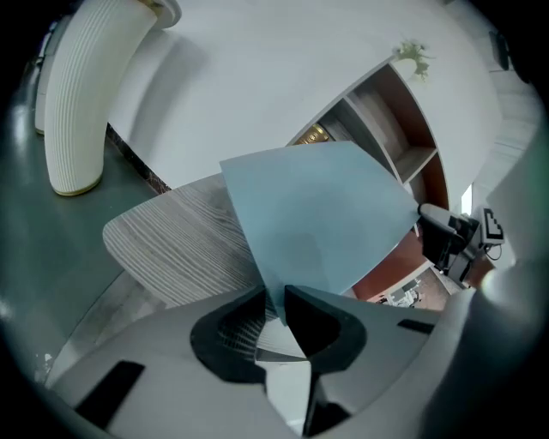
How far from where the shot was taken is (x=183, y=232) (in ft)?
0.39

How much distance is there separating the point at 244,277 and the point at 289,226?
0.08 metres

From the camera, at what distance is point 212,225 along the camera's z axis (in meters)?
0.16

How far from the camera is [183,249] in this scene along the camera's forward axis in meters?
0.11

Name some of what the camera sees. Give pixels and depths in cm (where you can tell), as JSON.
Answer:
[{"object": "grey floor", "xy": [26, 256]}, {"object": "ribbed white column", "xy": [77, 103]}, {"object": "wood-grain shelf board", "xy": [171, 240], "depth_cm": 10.5}]

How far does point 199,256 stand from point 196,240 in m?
0.02

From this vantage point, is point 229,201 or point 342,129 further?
point 342,129

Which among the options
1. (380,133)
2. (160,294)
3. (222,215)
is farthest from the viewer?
(380,133)

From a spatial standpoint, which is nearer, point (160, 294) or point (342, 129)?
point (160, 294)

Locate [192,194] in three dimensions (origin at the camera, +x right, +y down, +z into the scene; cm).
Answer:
(-11.3, -3.9, 16.3)

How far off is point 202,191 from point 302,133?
0.26m

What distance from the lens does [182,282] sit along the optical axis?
0.09m

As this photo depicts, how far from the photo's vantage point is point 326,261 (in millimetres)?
117

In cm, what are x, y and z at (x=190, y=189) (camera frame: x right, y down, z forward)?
(-11.8, -4.5, 16.4)

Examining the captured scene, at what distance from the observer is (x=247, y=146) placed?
0.43 m

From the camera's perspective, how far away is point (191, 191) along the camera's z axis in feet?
0.54

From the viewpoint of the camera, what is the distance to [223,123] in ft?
1.28

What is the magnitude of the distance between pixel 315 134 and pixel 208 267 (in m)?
0.32
